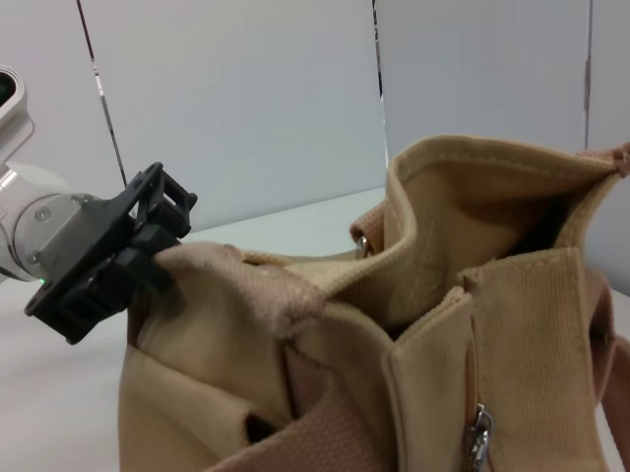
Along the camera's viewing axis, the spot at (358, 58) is 0.924 m out.
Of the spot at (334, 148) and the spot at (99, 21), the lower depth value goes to the spot at (99, 21).
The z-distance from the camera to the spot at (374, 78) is 0.946 m.
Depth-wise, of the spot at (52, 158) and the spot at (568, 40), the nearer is the spot at (568, 40).
